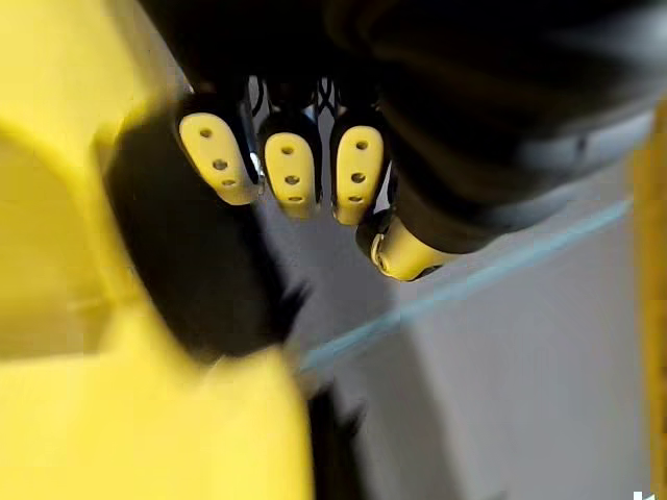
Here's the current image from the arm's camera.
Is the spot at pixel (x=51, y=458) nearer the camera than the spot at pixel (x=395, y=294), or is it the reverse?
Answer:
spot at pixel (x=51, y=458)
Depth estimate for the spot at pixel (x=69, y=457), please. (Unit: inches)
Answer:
2.8
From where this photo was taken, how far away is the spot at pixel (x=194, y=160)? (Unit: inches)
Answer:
3.7
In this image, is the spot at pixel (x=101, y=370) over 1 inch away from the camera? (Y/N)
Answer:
Y.
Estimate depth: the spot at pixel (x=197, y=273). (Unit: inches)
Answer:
5.7
